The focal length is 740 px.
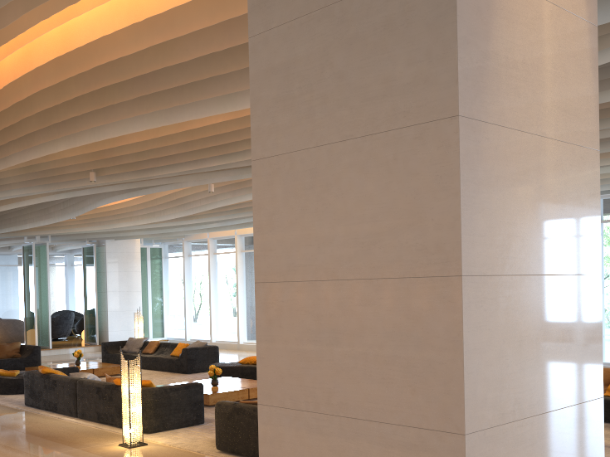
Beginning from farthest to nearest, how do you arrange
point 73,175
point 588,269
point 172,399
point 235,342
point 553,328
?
point 235,342
point 73,175
point 172,399
point 588,269
point 553,328

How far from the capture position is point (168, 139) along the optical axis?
32.0 feet

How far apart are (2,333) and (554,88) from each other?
75.5 ft

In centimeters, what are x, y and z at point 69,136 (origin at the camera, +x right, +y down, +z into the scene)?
(-269, -104, 851)

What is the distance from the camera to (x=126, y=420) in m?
8.55

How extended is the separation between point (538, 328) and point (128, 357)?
50.8 feet

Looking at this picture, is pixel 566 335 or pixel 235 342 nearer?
pixel 566 335

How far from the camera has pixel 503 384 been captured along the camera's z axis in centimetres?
305

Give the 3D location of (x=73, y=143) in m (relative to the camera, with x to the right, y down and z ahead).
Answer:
(-2.63, -0.96, 8.45)

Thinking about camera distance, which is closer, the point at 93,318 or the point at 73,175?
the point at 73,175

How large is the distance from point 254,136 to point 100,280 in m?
20.5

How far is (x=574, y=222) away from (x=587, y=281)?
1.02 ft

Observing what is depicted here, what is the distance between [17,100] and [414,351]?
6082 millimetres

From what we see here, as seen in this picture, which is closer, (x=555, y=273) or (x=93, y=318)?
(x=555, y=273)

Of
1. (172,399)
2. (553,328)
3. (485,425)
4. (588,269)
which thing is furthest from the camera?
(172,399)

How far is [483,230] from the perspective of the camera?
3.01 metres

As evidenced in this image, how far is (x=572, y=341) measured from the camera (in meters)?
3.50

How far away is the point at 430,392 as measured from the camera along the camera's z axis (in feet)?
9.71

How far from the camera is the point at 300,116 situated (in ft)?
11.7

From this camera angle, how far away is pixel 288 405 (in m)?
3.55

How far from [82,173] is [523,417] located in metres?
9.32

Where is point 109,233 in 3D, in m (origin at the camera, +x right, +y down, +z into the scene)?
(-5.77, 0.15, 21.68)

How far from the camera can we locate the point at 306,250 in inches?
138
